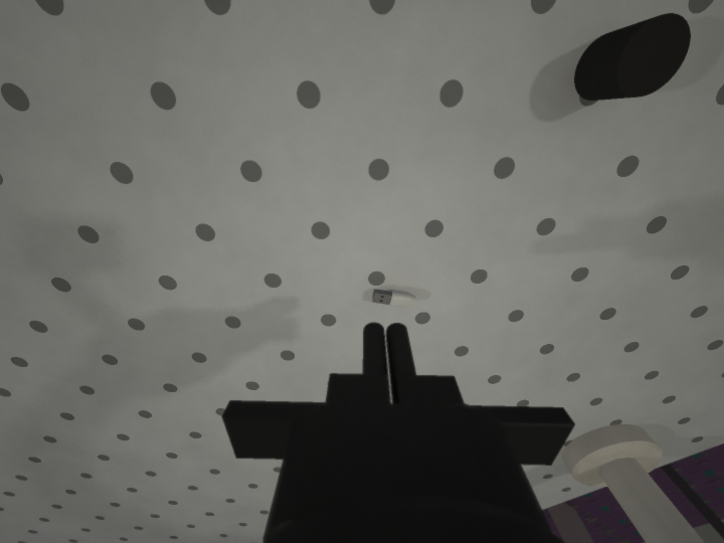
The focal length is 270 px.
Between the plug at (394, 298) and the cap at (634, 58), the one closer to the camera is the cap.
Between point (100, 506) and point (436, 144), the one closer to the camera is point (436, 144).
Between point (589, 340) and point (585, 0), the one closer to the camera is point (585, 0).
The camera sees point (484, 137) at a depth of 15 cm.
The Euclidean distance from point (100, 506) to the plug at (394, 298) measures 48 cm.
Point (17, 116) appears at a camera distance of 14 cm.
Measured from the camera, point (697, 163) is 16 cm away.
